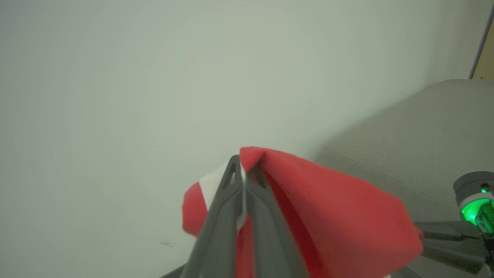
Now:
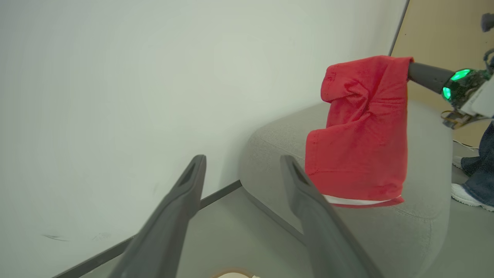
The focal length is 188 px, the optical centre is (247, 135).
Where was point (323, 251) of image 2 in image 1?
on the gripper
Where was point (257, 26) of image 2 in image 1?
[327, 36]
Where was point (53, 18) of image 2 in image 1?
[164, 75]
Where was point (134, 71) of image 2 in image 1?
[223, 104]
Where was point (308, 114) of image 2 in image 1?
[390, 118]
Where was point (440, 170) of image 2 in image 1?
out of view
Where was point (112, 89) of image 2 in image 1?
[208, 122]
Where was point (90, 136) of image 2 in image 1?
[193, 161]
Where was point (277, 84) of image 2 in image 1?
[350, 88]
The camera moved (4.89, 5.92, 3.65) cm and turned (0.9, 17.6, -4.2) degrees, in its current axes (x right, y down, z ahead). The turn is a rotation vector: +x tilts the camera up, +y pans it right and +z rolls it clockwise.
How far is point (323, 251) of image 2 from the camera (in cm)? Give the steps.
In image 1: it moves with the camera, so can't triangulate
Depth by eye ≈ 6.1 cm
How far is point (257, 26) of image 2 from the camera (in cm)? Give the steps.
In image 1: (327, 36)
Lens distortion: small
Corrected for the turn = (327, 36) rotated by (-0.9, -17.6, 4.2) degrees = (271, 51)
Shift in y = 51 − 26 = 25 px
Pixels from centre = 51 − 135 = -84 px
Depth = (focal length × move down − pixels from centre × move ahead) ÷ shift = (188 × 5.92 − (-84) × 3.65) ÷ 25 = (1112.96 − (-306.6)) ÷ 25 = 1419.56 ÷ 25 = 56.8 cm
